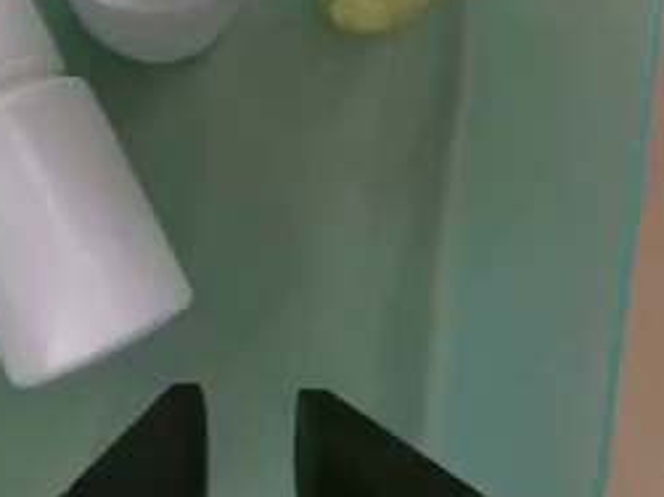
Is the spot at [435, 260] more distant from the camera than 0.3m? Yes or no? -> No
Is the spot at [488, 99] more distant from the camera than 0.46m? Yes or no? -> No
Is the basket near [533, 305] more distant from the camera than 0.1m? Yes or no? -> Yes
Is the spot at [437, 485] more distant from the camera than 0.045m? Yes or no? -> Yes
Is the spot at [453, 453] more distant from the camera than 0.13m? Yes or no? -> Yes
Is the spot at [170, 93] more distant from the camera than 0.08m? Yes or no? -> Yes
